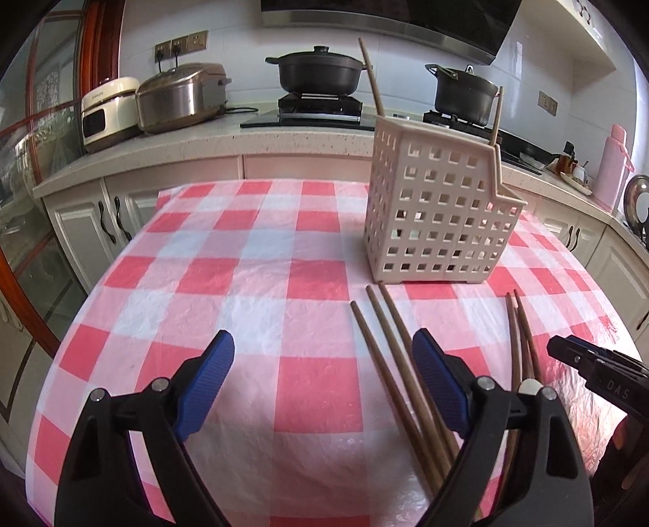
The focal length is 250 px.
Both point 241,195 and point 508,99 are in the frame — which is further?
point 508,99

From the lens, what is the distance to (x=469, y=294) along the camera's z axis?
0.754 ft

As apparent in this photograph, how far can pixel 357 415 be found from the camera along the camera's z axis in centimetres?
13.9

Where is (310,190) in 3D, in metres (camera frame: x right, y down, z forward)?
(-0.023, -0.130, 0.411)

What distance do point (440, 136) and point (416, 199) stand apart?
0.173ft

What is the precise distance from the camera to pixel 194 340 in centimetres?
17.4

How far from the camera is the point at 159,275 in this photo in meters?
0.228

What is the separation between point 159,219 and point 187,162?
152 mm

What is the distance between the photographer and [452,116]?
21.66 inches

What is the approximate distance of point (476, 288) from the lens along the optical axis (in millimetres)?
238

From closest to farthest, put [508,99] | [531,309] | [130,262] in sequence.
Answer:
[531,309] < [130,262] < [508,99]

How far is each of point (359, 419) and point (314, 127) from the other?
0.467 meters

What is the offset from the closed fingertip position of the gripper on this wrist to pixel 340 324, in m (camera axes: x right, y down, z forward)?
(0.014, 0.012, 0.067)

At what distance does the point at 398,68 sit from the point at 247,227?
3.020ft

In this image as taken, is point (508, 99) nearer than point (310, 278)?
No

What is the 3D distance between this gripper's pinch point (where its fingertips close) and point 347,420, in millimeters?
64

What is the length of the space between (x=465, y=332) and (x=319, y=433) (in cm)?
15.1

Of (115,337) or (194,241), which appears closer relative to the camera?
(115,337)

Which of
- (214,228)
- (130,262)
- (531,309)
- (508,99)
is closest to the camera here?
(531,309)

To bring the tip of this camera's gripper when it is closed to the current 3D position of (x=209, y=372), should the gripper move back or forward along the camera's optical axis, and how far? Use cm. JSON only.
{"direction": "back", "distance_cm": 4.4}

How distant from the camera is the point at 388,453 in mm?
118

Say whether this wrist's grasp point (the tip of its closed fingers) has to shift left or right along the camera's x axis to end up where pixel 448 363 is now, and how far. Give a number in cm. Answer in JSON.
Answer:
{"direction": "right", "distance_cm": 4.8}

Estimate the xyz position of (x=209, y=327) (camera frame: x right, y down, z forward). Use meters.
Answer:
(-0.093, 0.049, 0.186)

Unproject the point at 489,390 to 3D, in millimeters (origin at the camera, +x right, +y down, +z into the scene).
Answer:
(55, 41, 62)

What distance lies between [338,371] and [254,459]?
0.084 m

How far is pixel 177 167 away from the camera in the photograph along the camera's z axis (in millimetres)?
408

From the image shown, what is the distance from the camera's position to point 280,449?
0.119 meters
